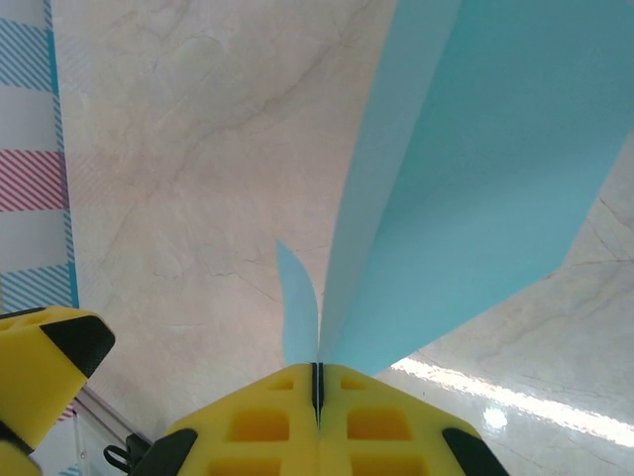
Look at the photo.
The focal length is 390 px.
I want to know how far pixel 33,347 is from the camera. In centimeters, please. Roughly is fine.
16 cm

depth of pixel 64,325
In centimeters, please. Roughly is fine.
16 cm

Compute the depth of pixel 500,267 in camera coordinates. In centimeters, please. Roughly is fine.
19 cm

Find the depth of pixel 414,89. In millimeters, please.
209 mm

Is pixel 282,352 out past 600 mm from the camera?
no

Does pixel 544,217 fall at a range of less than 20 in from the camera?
yes

